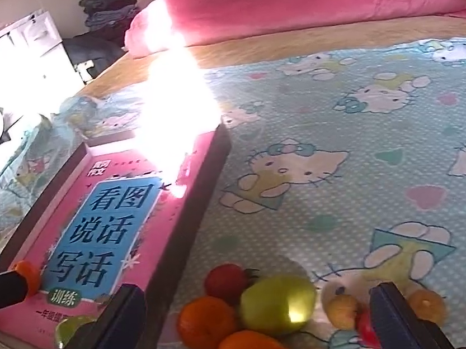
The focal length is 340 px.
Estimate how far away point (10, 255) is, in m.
0.312
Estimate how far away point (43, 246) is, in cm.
33.6
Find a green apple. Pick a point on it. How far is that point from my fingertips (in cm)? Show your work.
Where the fingertips would meet: pixel (263, 289), depth ≈ 12.9 cm
Green apple: pixel (278, 305), depth ≈ 20.2 cm
Forward = object depth - fingertip depth = 20.2 - 12.9 = 7.3 cm
Right of the fingertips ≈ 1.0 cm
Down from the fingertips ≈ 3.1 cm
Total distance = sqrt(forward^2 + right^2 + down^2) = sqrt(7.3^2 + 1.0^2 + 3.1^2) = 8.0 cm
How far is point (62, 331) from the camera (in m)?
0.197
